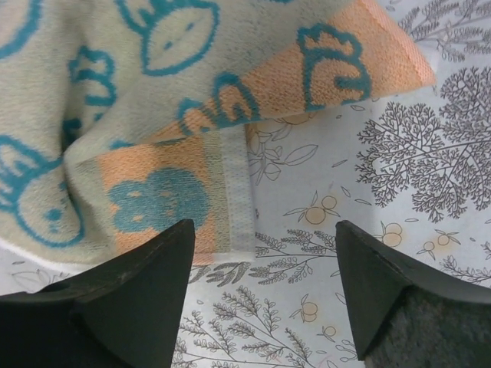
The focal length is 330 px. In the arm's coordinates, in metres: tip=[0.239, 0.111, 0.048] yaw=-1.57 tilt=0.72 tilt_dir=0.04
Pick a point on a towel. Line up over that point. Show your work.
Towel: at (85, 83)
Where the gripper would land: (268, 203)
Offset right in the image ≈ -0.089 m
Offset up in the image ≈ 0.066 m
Image right, in the arm's axes = (cos(yaw), sin(yaw)) = (cos(-1.57), sin(-1.57)) = (0.001, -1.000)
Image up, in the arm's axes = (-sin(yaw), cos(yaw)) = (1.000, 0.001)
Move = offset right · image right + offset up · image up = -0.089 · (0.001, -1.000) + 0.066 · (1.000, 0.001) = (0.066, 0.089) m
New position = tip + move = (0.239, 0.111) + (0.066, 0.089) = (0.305, 0.200) m
Distance to move = √(0.066² + 0.089²) = 0.111 m
Lined up already (within 0.02 m)? 0.111 ≥ 0.02, so no
